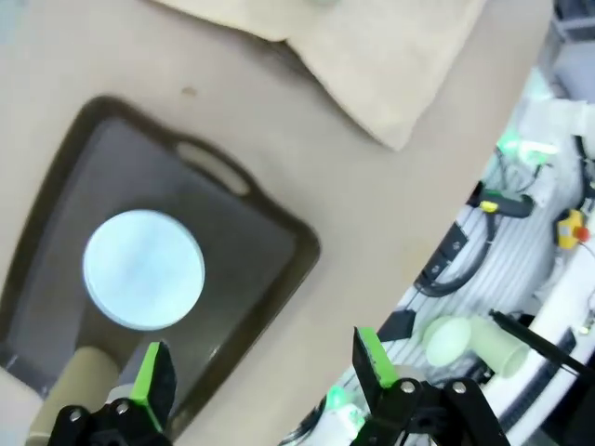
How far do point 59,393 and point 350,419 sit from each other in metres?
0.550

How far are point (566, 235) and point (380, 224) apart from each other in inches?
25.22

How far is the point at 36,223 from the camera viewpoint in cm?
28.7

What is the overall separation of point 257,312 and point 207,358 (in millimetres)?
90

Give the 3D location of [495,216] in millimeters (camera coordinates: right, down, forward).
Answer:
(426, -31, 614)

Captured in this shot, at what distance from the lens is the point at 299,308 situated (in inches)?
15.79

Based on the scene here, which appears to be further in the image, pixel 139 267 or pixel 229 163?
pixel 229 163

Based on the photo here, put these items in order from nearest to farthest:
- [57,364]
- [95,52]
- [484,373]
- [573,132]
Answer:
1. [95,52]
2. [57,364]
3. [573,132]
4. [484,373]

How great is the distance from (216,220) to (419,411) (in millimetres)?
289

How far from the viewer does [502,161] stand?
59.1cm

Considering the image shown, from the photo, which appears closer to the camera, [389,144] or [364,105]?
[364,105]

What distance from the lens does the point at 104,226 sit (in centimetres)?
26.9

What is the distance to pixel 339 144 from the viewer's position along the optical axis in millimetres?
358

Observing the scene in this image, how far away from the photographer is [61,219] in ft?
1.000

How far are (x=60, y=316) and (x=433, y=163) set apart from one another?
49.4 cm

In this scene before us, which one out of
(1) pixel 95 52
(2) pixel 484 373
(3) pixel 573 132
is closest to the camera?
(1) pixel 95 52

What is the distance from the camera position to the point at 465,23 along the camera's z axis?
33.1 cm

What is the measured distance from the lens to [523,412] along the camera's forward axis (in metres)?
0.745

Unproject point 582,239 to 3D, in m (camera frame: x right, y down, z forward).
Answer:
(0.725, 0.021, 0.612)

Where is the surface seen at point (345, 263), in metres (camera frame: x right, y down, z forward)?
(0.066, 0.039, 0.398)

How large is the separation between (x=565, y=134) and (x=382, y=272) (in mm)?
462

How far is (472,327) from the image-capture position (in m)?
0.637

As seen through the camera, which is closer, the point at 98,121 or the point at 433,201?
the point at 98,121
